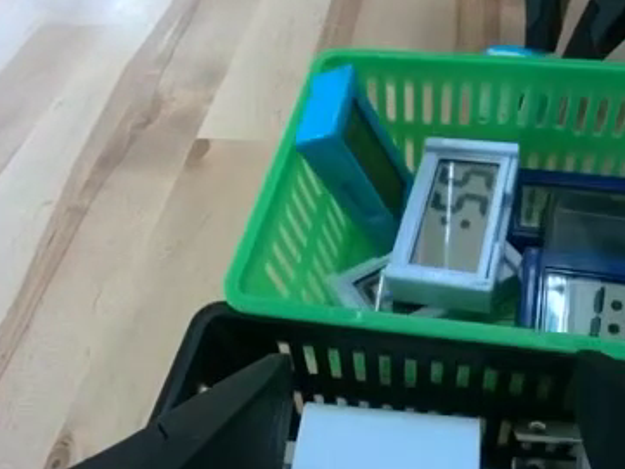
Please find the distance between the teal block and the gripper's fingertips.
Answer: ~3.6 in
